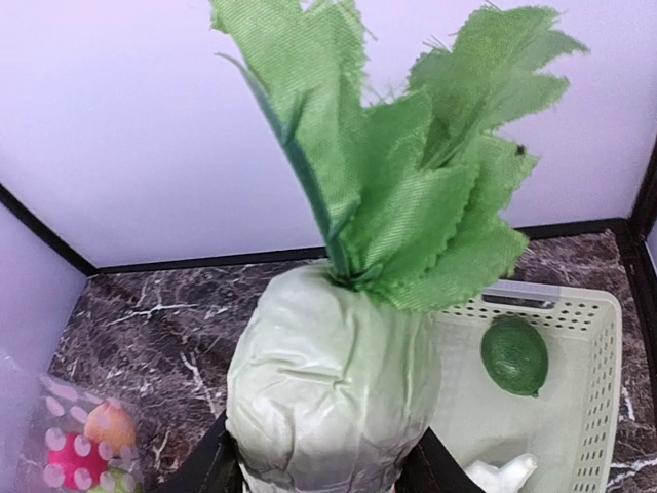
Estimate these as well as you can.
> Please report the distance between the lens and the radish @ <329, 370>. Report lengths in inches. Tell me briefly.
The radish @ <329, 370> lies at roughly 2.5 in from the camera.
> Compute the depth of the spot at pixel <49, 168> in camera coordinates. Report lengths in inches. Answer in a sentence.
The spot at pixel <49, 168> lies at roughly 20.9 in from the camera.
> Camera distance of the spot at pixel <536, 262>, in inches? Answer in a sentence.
The photo places the spot at pixel <536, 262> at a depth of 15.2 in.
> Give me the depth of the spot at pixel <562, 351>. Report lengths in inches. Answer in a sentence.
The spot at pixel <562, 351> is at a depth of 12.1 in.
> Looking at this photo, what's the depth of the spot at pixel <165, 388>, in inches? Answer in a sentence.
The distance from the camera to the spot at pixel <165, 388> comes out to 19.1 in.
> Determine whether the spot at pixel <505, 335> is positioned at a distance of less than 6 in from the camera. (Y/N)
N
